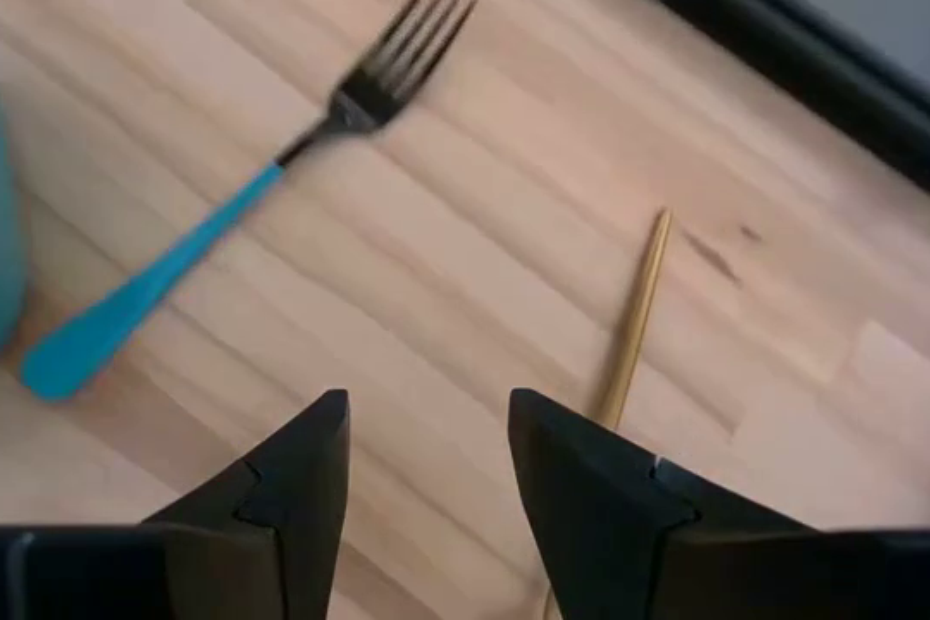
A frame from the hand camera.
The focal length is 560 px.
Operator: How much more must the gripper move forward for its fingers to be level with the fork (centimeters)?
Robot: About 13.5 cm
Operator: In the image from the wrist camera, what shift lines the gripper up on the fork (centimeters)?
Robot: Left: 1.4 cm; up: 6.0 cm
